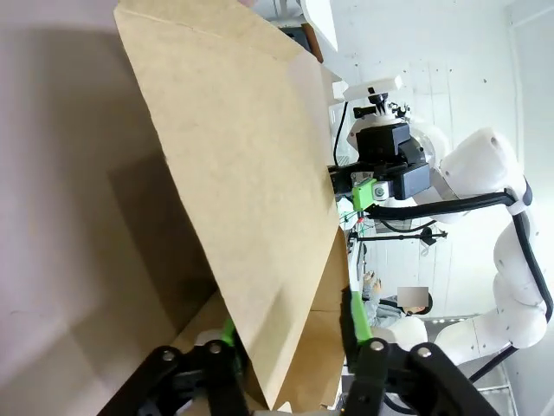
**Question:** Looking at this photo, what's the depth of the spot at pixel [216, 223]? A rough figure will do. Tell me briefly.
**Answer:** Around 0.12 m.

**Question:** Depth reading at the spot at pixel [61, 196]? A rough figure will do. Tell me briefly.
**Answer:** I'd estimate 0.13 m.

**Question:** Tell me how far into the scene the spot at pixel [459, 246] sits, measured from the camera. A rough figure will do. Tell me briefly.
**Answer:** Around 3.02 m.

**Question:** how far the spot at pixel [216, 223] from the spot at pixel [459, 246]
A rough figure will do. Tell me briefly.
**Answer:** ~3.55 m

**Question:** From the camera's point of view, is the spot at pixel [183, 87] more than 0.059 m away?
**Answer:** yes

**Question:** The spot at pixel [450, 302] is how far from the camera? A rough figure will do. Tell me briefly.
**Answer:** About 3.29 m.

**Question:** depth from camera for the spot at pixel [396, 262]
A rough figure will do. Tell me briefly.
**Answer:** It's roughly 3.30 m from the lens.

**Question:** Checking: how far is the spot at pixel [245, 345] from my camera right now? A rough figure will do. Tell me briefly.
**Answer:** 0.11 m or so.

